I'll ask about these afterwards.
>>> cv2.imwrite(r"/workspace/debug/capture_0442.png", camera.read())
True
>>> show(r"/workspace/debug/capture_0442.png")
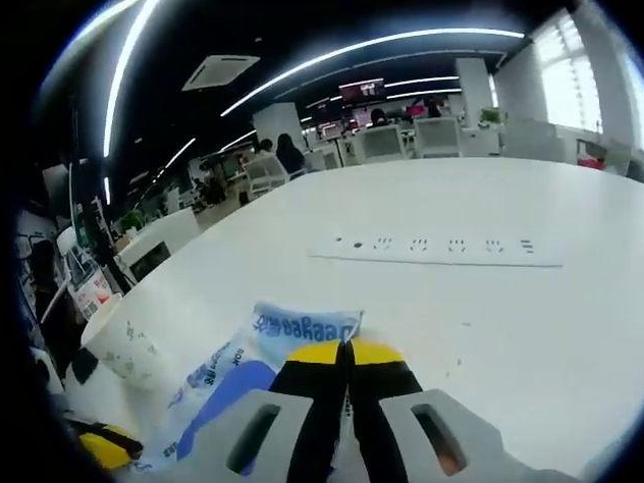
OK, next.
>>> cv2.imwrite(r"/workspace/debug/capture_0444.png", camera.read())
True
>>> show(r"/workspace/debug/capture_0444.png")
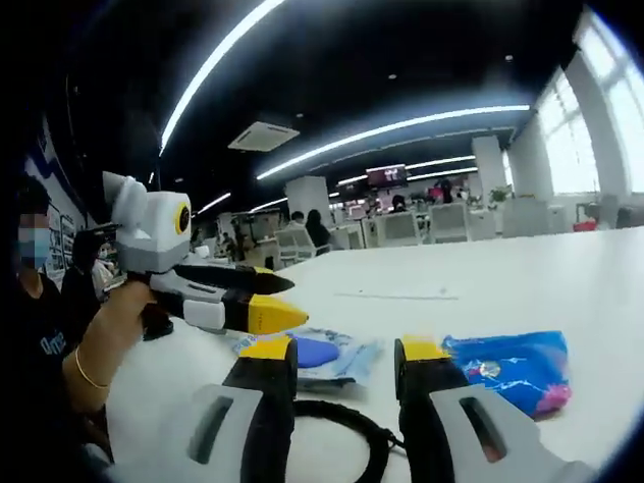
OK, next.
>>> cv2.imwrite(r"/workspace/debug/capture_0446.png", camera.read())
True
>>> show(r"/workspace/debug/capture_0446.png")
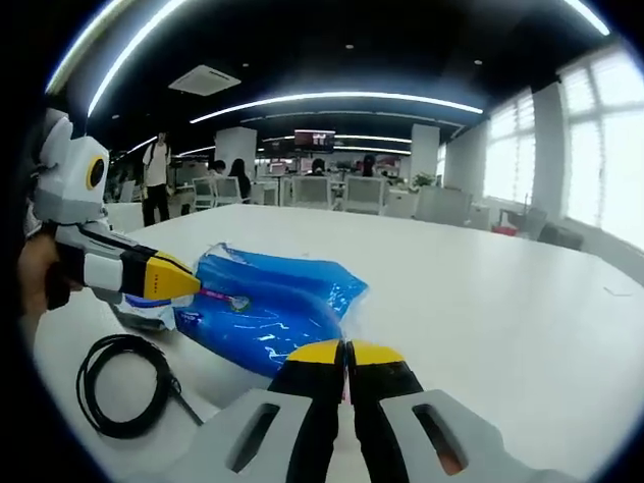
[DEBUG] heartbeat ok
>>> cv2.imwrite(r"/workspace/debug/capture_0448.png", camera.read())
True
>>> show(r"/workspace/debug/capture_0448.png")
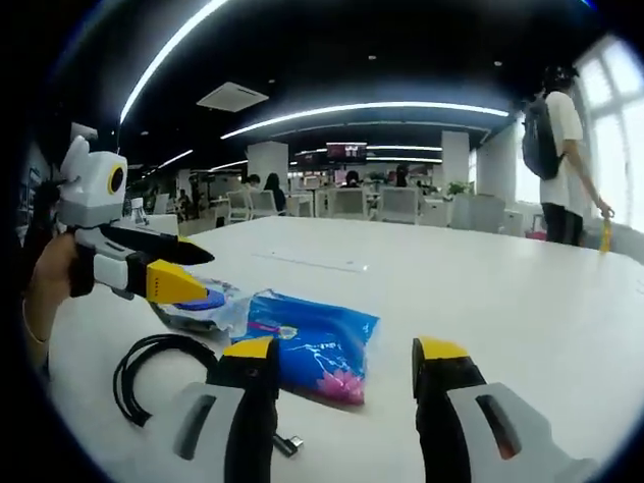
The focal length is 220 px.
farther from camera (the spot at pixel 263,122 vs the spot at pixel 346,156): the spot at pixel 263,122
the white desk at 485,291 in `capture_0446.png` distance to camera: 29.8 centimetres
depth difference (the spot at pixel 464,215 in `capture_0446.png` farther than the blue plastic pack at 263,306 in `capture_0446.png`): 163.3 centimetres
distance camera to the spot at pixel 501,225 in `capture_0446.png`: 203.9 centimetres
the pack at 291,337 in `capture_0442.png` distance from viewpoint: 13.7 centimetres
